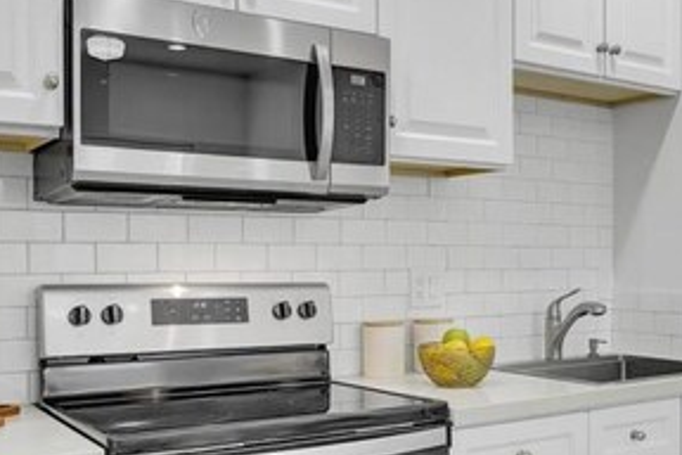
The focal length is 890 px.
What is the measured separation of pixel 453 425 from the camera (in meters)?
2.06

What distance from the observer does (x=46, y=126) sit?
1912mm

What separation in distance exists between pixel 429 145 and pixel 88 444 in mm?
1201

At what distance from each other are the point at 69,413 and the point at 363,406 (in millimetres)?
648

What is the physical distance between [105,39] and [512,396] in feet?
4.14

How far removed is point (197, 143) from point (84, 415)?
2.12 feet

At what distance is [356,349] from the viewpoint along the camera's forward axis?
2.63m

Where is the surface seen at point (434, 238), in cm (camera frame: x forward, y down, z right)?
(281, 4, 30)

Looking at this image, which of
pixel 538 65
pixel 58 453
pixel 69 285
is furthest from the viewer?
pixel 538 65

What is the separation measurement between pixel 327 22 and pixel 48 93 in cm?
70

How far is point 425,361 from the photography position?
2.37 metres

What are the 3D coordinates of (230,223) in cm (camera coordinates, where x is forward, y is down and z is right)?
(244, -1, -29)

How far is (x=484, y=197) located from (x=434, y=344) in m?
0.71

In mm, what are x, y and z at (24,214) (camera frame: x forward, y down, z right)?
(2189, -27, -738)

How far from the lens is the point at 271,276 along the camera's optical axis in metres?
2.48

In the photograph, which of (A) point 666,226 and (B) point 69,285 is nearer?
(B) point 69,285

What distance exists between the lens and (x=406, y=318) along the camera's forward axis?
8.95 ft

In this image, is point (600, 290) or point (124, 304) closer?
point (124, 304)

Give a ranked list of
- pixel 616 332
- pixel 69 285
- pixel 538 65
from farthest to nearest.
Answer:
1. pixel 616 332
2. pixel 538 65
3. pixel 69 285

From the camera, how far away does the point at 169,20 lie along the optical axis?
6.61 ft

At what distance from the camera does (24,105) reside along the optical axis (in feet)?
6.19

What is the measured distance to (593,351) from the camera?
304 cm

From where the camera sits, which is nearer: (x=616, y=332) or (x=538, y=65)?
(x=538, y=65)
